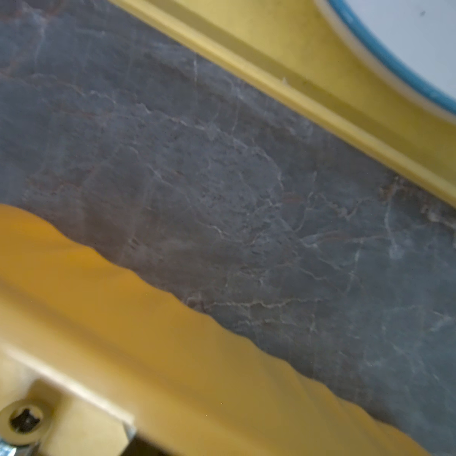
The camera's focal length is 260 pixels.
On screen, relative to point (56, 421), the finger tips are higher.
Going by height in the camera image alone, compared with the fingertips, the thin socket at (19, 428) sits lower.
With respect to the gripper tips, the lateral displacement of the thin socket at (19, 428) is 0.07 metres left.
